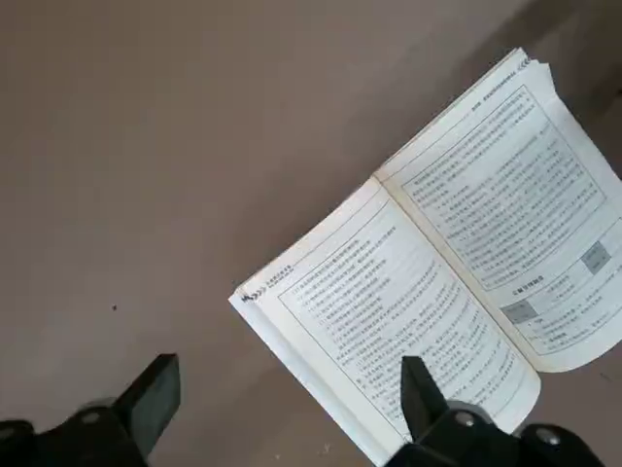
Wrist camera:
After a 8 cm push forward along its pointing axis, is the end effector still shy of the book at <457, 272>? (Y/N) Y
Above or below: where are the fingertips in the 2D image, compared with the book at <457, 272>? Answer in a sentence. The fingertips appear below the book at <457, 272> in the 2D image.
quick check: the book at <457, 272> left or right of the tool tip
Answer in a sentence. Relative to the end effector, the book at <457, 272> falls on the right.
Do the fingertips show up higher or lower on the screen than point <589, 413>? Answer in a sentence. The fingertips are higher in the photo.
